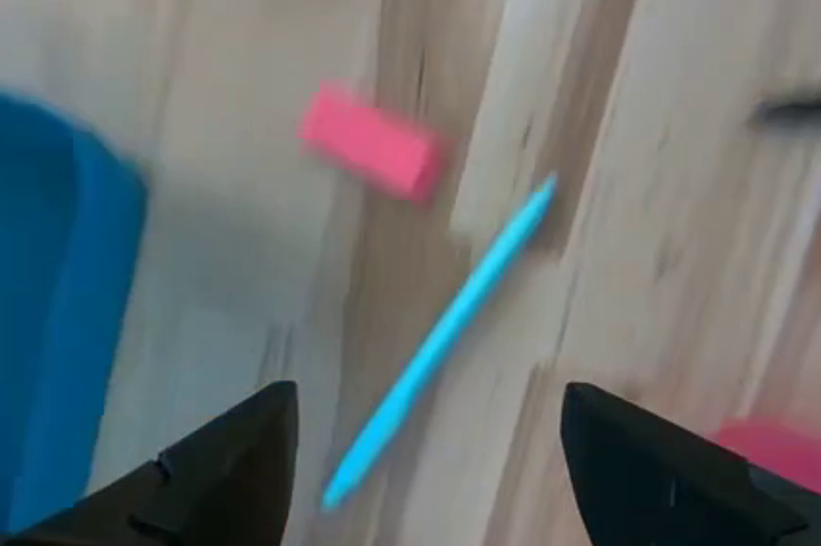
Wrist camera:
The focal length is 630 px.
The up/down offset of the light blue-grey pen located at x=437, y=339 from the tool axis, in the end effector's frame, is 1.4 in down.
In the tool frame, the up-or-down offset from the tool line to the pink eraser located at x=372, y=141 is 1.4 in up.
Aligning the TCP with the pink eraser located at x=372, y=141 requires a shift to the left.
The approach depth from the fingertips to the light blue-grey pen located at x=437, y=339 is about 4.6 in.
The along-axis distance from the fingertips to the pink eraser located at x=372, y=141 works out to 5.2 in.
